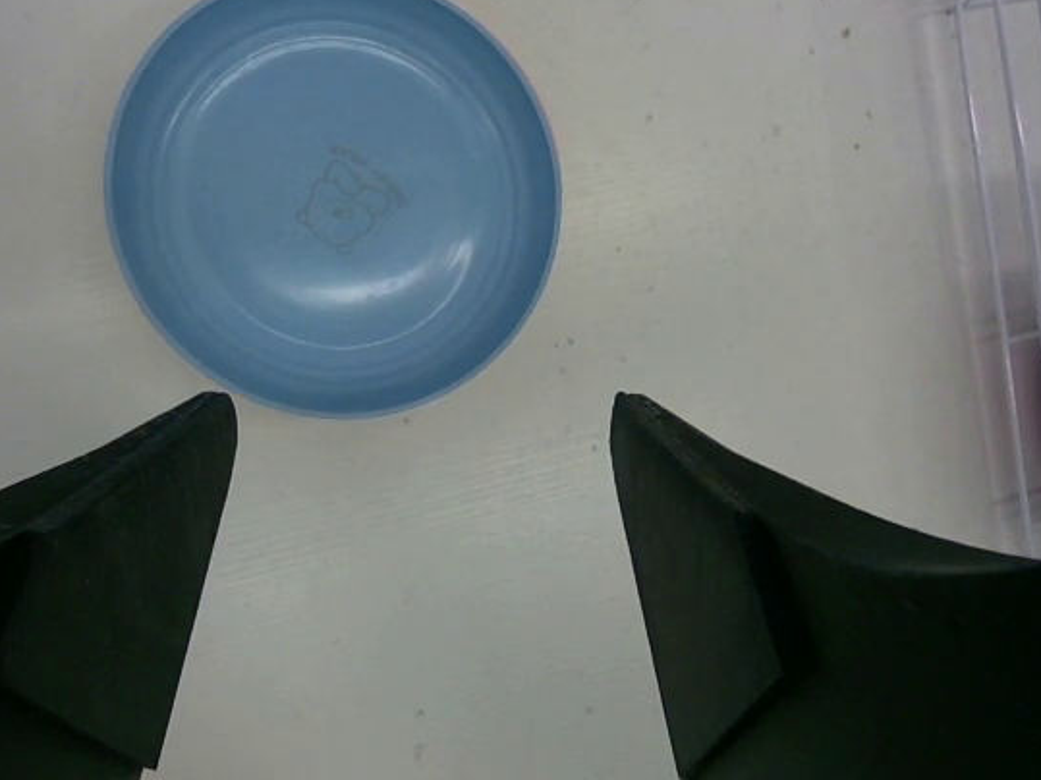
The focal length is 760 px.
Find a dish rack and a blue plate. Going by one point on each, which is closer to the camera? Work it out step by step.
Dish rack: at (1009, 35), depth ≈ 42.9 cm
Blue plate: at (335, 176), depth ≈ 34.5 cm
Depths: 34.5 < 42.9
Closer to the camera: blue plate
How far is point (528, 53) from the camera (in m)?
0.38
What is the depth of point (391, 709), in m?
0.38
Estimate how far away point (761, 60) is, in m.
0.40
